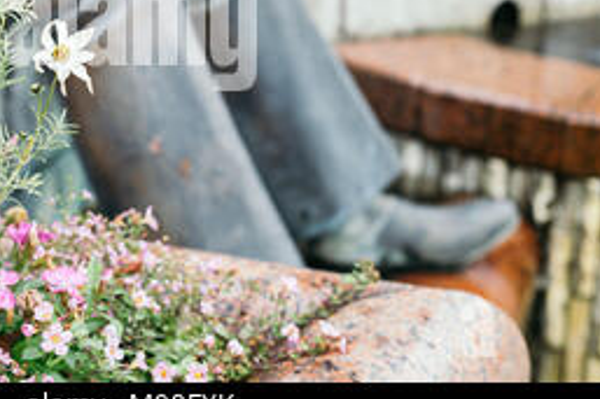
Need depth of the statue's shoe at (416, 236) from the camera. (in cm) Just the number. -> 194.1
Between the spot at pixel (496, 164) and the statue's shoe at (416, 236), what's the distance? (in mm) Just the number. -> 299
